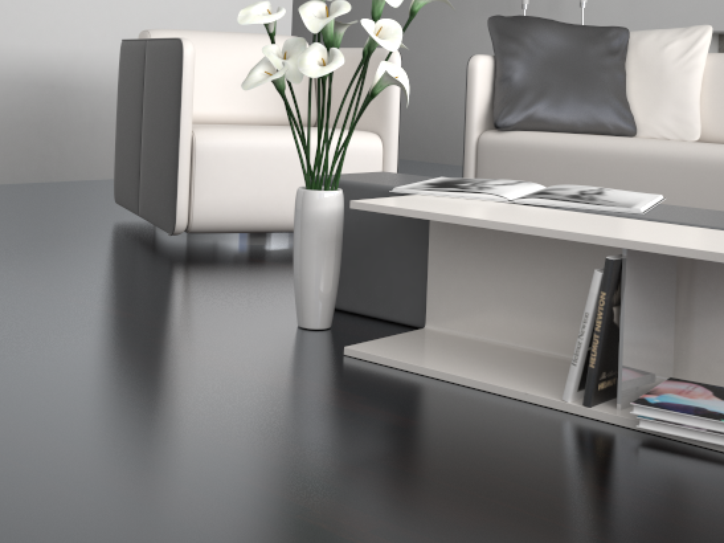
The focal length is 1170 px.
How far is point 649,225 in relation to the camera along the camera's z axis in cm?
224

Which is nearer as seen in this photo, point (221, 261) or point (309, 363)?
point (309, 363)

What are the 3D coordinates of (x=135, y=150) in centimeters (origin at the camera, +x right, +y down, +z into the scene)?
(-78, -41, 400)

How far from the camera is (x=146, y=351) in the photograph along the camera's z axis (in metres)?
2.40

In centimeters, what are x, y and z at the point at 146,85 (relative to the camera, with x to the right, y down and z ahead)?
(-73, -62, 387)

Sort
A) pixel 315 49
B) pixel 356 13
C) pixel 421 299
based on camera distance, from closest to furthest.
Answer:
pixel 315 49
pixel 421 299
pixel 356 13

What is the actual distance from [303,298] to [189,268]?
2.59 ft

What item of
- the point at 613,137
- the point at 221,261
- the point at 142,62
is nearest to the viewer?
the point at 221,261

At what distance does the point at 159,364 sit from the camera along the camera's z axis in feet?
7.55

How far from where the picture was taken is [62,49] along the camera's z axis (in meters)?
5.30

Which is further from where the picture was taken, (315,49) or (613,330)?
(315,49)

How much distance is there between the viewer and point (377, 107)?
12.6 ft

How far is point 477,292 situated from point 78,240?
1643 mm

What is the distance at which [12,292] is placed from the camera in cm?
289

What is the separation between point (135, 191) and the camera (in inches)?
158

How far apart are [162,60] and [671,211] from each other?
1823mm

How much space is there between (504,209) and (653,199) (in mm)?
438

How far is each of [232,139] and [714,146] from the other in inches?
61.8

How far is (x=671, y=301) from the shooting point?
2.24 meters

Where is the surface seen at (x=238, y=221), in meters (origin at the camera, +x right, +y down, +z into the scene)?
(-0.38, -0.15, 3.65)

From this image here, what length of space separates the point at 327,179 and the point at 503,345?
53cm

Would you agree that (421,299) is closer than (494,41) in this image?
Yes

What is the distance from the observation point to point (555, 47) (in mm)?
4425
